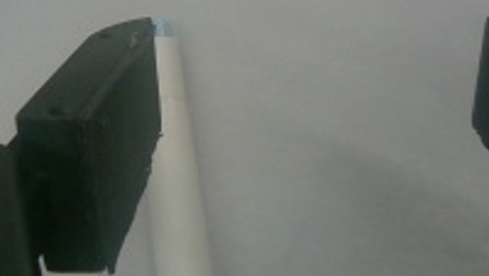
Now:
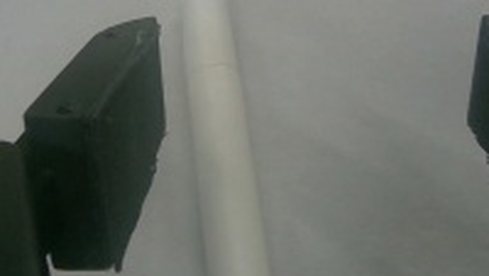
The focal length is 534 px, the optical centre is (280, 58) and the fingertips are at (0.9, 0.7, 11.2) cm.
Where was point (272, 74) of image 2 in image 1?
[222, 104]
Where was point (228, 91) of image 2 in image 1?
[179, 122]
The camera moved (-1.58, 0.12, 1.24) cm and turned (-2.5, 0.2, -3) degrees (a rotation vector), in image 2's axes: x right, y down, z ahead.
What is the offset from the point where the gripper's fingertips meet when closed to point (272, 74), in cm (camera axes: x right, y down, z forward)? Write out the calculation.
Same point in image 1: (222, 104)
Lens distortion: small
Without the rotation = (222, 104) rotated by (2.5, -0.2, 3) degrees = (219, 77)
Shift in x = 219 - 272 = -53 px
Pixels from centre = 219 - 280 = -61 px
Depth = (focal length * move right - pixels from centre * move ahead) / shift = (534 * (-1.58) - (-61) * 1.24) / (-53) = (-843.72 - (-75.64)) / (-53) = -768.08 / (-53) = 14.5 cm
Right of the camera = (x - centre x) * depth / focal length = (272 - 280) * 14.5 / 534 = -0.2 cm
Down from the camera = (y - centre y) * depth / focal length = (74 - 58) * 14.5 / 534 = 0.4 cm
From the fingertips = (right, down, depth) - fingertips = (-0.2, 0.4, 14.5) - (0.9, 0.7, 11.2) = (-1.1, -0.3, 3.3) cm
Between the fingers? no
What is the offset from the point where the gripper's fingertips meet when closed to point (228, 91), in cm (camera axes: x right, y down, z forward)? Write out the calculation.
Same point in image 1: (179, 122)
Lens distortion: small
Without the rotation = (179, 122) rotated by (2.5, -0.2, 3) degrees = (175, 93)
Shift in x = 175 - 228 = -53 px
Pixels from centre = 175 - 280 = -105 px
Depth = (focal length * move right - pixels from centre * move ahead) / shift = (534 * (-1.58) - (-105) * 1.24) / (-53) = (-843.72 - (-130.2)) / (-53) = -713.52 / (-53) = 13.5 cm
Right of the camera = (x - centre x) * depth / focal length = (228 - 280) * 13.5 / 534 = -1.3 cm
Down from the camera = (y - centre y) * depth / focal length = (91 - 58) * 13.5 / 534 = 0.8 cm
From the fingertips = (right, down, depth) - fingertips = (-1.3, 0.8, 13.5) - (0.9, 0.7, 11.2) = (-2.2, 0.1, 2.3) cm
Between the fingers? no
